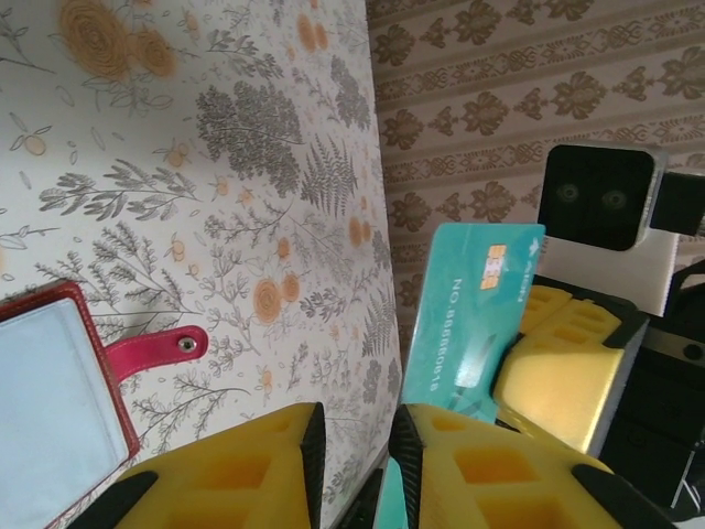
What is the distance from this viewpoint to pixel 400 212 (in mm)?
750

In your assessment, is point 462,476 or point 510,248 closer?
point 462,476

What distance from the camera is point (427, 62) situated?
705 mm

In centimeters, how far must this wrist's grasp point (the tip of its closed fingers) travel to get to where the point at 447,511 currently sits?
3.6

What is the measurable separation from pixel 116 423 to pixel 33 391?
4.7cm

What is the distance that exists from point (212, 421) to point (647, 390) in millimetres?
265

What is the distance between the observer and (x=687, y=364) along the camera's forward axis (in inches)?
6.44

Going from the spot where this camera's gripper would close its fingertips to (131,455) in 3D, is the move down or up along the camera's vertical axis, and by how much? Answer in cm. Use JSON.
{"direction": "down", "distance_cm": 7.2}

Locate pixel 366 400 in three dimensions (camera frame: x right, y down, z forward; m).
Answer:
(0.013, 0.177, 0.562)

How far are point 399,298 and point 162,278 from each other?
498mm

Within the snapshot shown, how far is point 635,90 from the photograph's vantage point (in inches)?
23.27

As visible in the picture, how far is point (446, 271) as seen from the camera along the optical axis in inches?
3.52

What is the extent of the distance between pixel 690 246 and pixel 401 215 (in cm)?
41.1

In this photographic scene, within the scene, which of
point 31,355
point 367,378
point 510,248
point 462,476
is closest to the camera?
point 462,476

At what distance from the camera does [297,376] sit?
1.356 feet

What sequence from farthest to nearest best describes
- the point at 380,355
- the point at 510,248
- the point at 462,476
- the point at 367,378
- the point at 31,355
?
the point at 380,355, the point at 367,378, the point at 31,355, the point at 510,248, the point at 462,476

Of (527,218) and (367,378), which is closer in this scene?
(367,378)

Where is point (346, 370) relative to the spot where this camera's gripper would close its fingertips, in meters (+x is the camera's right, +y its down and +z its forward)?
(-0.014, 0.092, 0.421)

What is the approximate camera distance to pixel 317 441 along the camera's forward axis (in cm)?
8.7

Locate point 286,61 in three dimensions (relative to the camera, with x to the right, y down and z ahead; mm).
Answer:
(-70, -206, 432)

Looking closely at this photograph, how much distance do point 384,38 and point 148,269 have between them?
634mm

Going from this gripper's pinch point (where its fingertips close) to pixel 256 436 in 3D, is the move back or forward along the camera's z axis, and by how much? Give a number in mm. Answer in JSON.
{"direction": "back", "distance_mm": 20}

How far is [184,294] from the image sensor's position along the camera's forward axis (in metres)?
0.29

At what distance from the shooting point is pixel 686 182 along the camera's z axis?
0.523 feet

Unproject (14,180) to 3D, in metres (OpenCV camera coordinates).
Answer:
(-0.159, -0.040, 0.198)

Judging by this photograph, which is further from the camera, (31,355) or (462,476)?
(31,355)

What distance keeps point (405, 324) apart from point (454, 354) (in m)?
0.65
